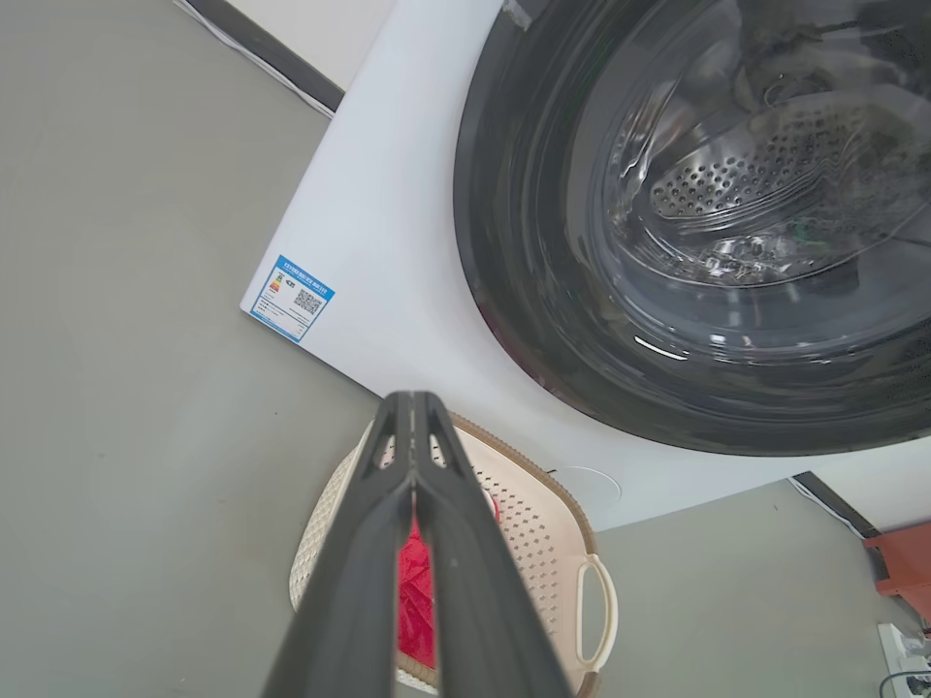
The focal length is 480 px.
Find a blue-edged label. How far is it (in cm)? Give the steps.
Position in the image: (293, 297)
Opposite edges: (265, 283), (315, 318)
Size in pixels = √((315 - 265)² + (318 - 283)²) = 61 px
Real size ≈ 6.6 cm
Depth = focal length · real size / size in pixels = 480 · 6.6 / 61 = 51.9 cm
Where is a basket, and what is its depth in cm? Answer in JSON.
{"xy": [543, 524], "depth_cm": 53.2}
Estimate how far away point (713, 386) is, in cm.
42.7
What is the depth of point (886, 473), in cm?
107.3
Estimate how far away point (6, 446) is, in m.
0.399
